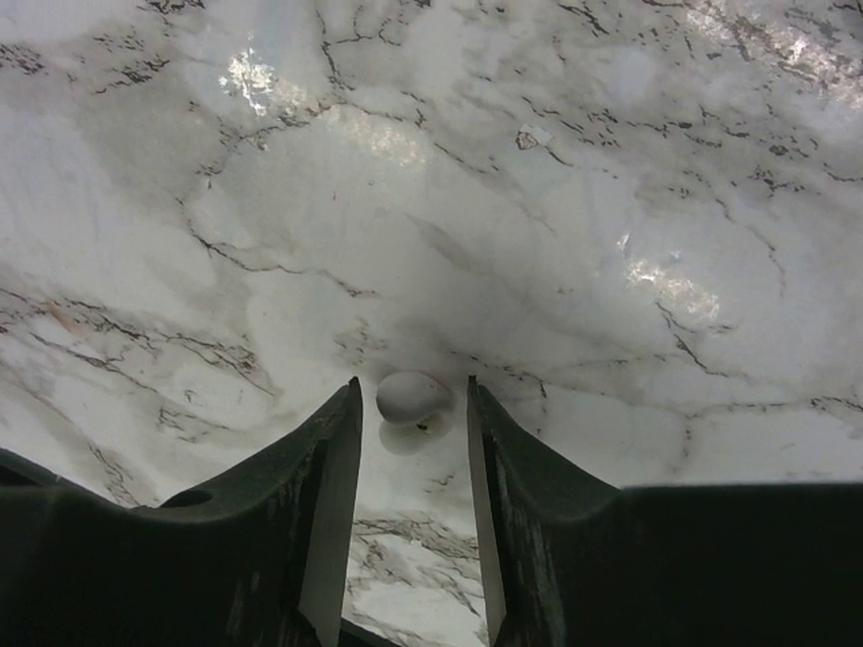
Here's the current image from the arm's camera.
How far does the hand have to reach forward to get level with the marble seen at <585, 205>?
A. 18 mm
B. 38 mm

A

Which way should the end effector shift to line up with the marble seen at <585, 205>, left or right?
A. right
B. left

A

